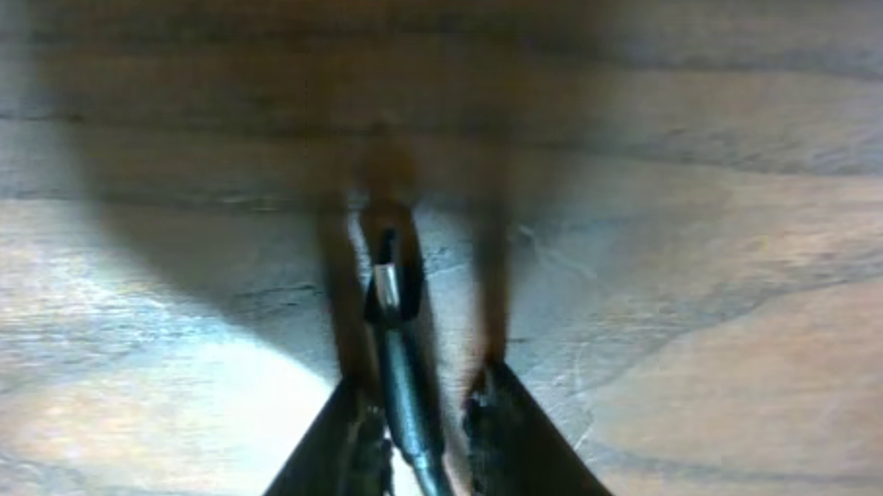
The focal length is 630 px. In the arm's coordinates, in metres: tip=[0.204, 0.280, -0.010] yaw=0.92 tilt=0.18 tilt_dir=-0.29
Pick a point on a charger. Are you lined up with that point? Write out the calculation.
Charger: pixel (399, 356)
Spot straight below the gripper: (403, 418)
Offset right in the picture ~ 0.000 m
Offset up in the picture ~ 0.014 m
Picture right, in the arm's axes = (cos(yaw), sin(yaw)) = (cos(0.92), sin(0.92)) = (0.606, 0.796)
Picture up, in the arm's axes = (-sin(yaw), cos(yaw)) = (-0.796, 0.606)
Move = offset right * picture right + offset up * picture up = 0.000 * (0.606, 0.796) + 0.014 * (-0.796, 0.606) = (-0.011, 0.008) m
Goal = tip + move = (0.204, 0.280) + (-0.011, 0.008) = (0.193, 0.288) m
Length of the move = sqrt((-0.011)**2 + 0.008**2) = 0.014 m
Lined up (within 0.02 m)? 0.014 < 0.02, so yes
